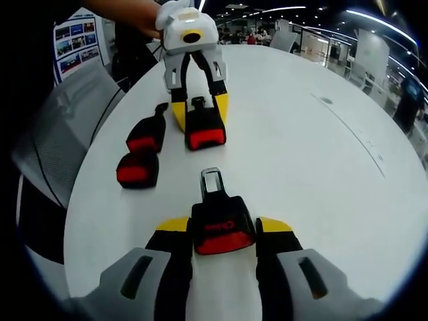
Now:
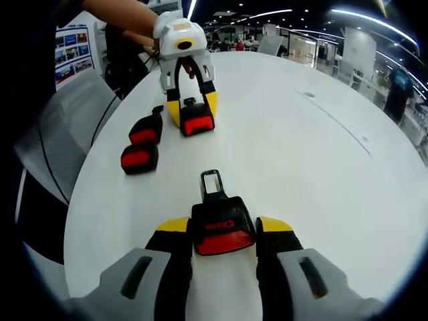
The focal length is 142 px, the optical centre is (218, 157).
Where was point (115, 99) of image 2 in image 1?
[119, 92]
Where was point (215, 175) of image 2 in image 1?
moved
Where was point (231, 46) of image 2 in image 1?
[242, 39]
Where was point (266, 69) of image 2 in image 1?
[280, 67]
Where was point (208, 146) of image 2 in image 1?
[216, 161]
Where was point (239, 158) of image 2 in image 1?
[251, 181]
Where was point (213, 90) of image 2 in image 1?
[224, 92]
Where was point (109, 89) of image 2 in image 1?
[112, 81]
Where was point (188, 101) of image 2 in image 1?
[197, 101]
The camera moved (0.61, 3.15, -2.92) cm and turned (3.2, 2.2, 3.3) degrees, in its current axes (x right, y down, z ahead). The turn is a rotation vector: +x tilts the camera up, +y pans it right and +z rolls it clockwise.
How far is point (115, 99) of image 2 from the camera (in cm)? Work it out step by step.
Same point in image 1: (119, 92)
Lens distortion: too large to triangulate
Depth ≈ 41.4 cm
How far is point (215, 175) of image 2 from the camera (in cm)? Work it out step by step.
Same point in image 1: it moved, so can't triangulate
Depth ≈ 16.7 cm
